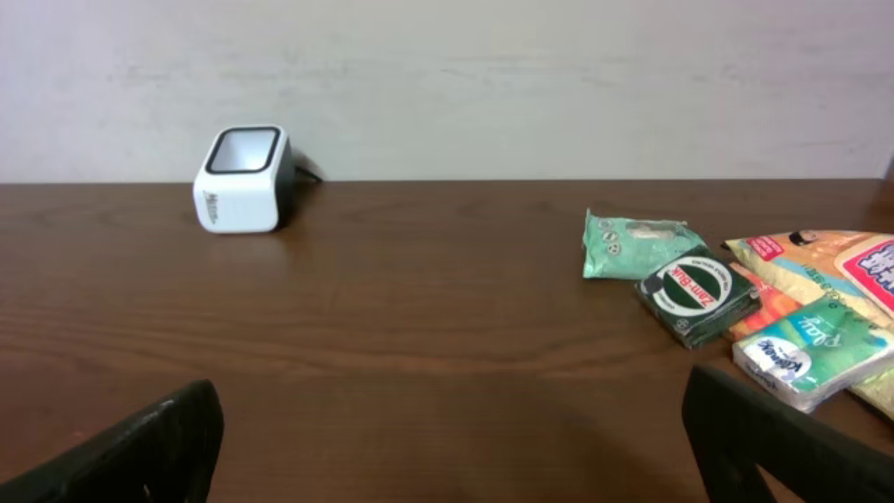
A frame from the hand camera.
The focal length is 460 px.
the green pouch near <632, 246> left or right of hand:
right
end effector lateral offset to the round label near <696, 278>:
right 7.8 inches
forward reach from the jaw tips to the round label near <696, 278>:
9.6 inches
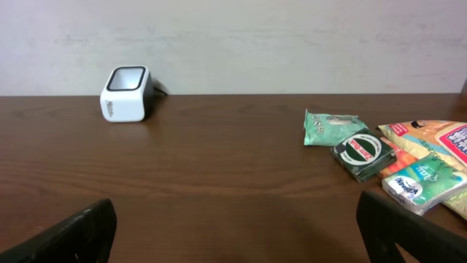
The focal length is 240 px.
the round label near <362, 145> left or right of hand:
right
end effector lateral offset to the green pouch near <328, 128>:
right 6.6 inches
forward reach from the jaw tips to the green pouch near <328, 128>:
12.0 inches
